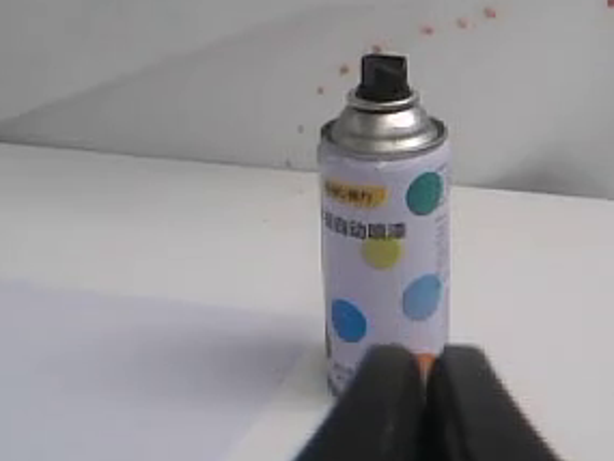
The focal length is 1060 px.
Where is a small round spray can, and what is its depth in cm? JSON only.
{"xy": [382, 154], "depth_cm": 45.4}
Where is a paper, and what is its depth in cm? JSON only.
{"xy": [9, 434], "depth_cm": 49.2}
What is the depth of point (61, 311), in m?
0.598
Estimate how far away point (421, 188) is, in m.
0.460
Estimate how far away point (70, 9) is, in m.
0.784
